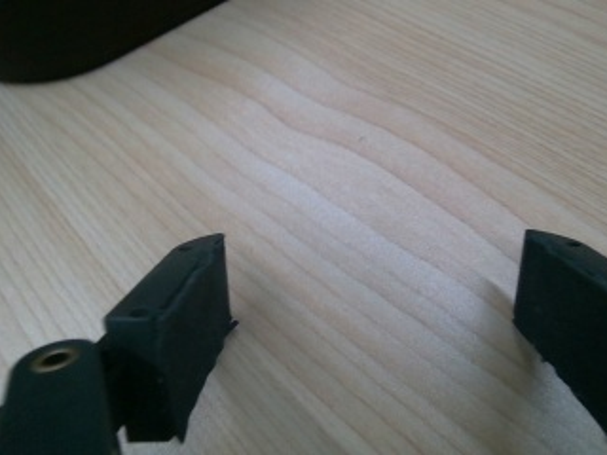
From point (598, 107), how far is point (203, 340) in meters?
0.144

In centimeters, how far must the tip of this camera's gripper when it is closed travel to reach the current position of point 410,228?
1.4

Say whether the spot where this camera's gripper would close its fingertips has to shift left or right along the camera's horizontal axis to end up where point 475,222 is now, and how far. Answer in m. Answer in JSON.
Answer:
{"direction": "right", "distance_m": 0.031}

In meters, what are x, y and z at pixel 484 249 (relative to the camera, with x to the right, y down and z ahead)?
(0.050, 0.006, 0.109)

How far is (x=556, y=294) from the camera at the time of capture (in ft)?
0.235

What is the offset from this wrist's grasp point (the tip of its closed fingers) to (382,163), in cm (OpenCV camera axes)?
(0.6, -2.6, 1.5)

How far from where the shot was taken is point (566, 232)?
110 mm

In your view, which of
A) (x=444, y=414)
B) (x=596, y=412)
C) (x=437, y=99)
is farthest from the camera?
(x=437, y=99)

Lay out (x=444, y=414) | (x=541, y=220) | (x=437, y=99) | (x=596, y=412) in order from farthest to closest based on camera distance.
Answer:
(x=437, y=99) > (x=541, y=220) > (x=444, y=414) > (x=596, y=412)

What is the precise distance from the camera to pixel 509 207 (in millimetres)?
115

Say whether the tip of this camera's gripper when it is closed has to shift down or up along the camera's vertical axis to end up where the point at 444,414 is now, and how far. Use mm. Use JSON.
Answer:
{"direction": "down", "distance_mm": 36}

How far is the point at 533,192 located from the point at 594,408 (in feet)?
0.231

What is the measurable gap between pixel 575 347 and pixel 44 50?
0.573 feet

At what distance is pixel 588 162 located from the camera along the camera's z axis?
0.395ft

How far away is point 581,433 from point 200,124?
136 millimetres

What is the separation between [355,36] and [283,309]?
11.1 cm

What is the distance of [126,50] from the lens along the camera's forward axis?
0.523 ft

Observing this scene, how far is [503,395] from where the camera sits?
0.091m

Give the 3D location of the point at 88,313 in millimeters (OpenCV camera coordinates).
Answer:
(-55, 22, 110)

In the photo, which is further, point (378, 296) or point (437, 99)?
point (437, 99)

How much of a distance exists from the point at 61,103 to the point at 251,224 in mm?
88

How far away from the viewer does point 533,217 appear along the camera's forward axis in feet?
0.370

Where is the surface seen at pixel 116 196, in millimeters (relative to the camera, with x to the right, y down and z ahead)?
(-56, -9, 129)

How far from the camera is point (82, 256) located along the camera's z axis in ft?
0.391

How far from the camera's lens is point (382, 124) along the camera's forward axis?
5.29 inches

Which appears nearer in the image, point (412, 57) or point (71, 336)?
point (71, 336)

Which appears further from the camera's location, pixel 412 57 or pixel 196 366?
pixel 412 57
